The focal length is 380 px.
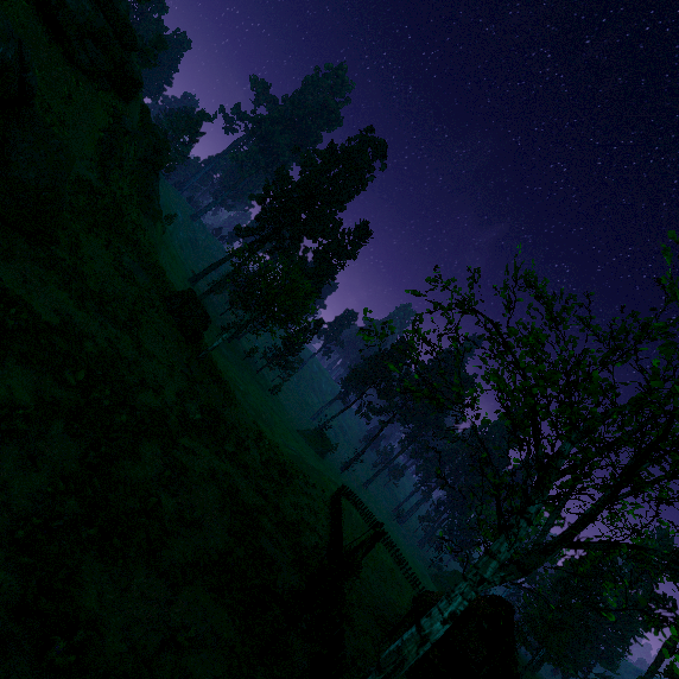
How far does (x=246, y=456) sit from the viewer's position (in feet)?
74.9

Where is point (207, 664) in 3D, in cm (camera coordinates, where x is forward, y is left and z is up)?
(879, 312, -763)

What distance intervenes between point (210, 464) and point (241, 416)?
15447 millimetres

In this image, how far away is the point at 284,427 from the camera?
53584 mm

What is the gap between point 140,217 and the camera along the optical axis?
109 feet

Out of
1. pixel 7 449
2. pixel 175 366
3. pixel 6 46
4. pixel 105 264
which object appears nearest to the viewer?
pixel 7 449

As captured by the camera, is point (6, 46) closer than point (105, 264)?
Yes

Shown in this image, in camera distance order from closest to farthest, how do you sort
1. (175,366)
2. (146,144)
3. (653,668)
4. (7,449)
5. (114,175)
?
(7,449) → (175,366) → (114,175) → (146,144) → (653,668)

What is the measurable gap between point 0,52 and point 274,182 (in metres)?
53.1

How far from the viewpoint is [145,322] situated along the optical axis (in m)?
21.8

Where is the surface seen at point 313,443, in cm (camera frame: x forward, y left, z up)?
(6683, 466, -1847)

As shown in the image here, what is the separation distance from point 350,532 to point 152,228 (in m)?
34.9

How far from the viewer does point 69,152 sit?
53.3 feet

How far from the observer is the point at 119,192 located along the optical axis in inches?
1099

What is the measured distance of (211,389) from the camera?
2654cm

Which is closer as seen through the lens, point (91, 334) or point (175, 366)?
point (91, 334)

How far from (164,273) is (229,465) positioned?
23373 millimetres

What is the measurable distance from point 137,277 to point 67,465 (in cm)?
1616

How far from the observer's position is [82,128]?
23269mm

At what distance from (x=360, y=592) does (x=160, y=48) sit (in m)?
90.6

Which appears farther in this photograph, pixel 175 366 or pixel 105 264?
pixel 175 366

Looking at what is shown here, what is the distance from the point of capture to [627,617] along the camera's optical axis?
247 feet

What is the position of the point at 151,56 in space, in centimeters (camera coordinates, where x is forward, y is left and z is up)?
(6989, 3401, 5083)
